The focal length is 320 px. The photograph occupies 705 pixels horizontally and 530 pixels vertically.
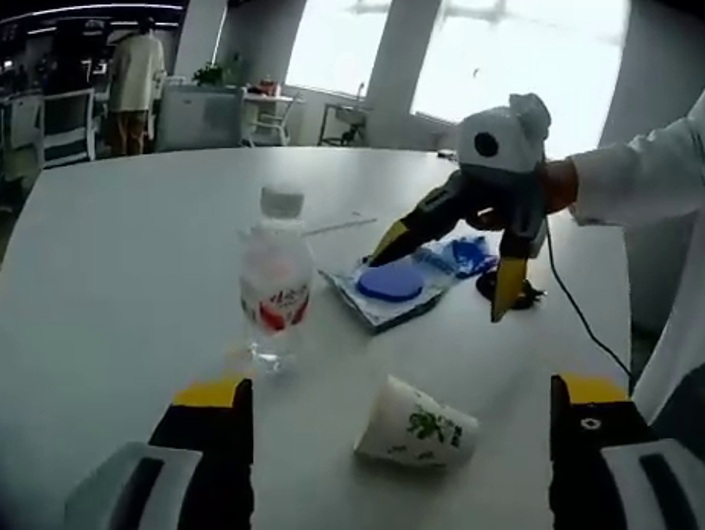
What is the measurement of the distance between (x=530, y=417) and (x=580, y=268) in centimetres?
57.8

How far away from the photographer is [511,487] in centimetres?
20.7

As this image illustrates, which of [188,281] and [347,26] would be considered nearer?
[188,281]

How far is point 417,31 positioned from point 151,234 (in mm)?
3163

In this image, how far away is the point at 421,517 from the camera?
0.187 m

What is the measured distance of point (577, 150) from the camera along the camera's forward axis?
186.3cm

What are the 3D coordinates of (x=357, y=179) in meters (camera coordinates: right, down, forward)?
(0.012, -0.248, 0.914)

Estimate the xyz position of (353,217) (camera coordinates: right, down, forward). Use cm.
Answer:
(0.1, -9.7, 65.6)

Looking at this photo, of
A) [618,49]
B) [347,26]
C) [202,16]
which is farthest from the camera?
[202,16]

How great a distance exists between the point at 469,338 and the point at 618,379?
0.831 feet

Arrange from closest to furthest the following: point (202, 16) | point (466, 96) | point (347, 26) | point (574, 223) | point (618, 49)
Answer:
point (574, 223) < point (618, 49) < point (466, 96) < point (347, 26) < point (202, 16)

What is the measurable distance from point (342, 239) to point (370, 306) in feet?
0.635

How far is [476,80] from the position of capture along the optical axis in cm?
228.8

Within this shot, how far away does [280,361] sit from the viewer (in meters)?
0.292

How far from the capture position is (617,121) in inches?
60.04

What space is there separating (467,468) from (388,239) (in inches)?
8.75

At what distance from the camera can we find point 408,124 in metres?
2.868

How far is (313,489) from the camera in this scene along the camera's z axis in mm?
200

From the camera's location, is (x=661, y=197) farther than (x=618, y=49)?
No

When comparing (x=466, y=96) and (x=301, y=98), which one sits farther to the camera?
(x=301, y=98)

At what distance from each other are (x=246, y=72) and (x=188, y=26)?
1.491 m

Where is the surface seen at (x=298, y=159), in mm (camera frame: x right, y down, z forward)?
(-180, -331, 981)

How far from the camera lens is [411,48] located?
2.606 meters
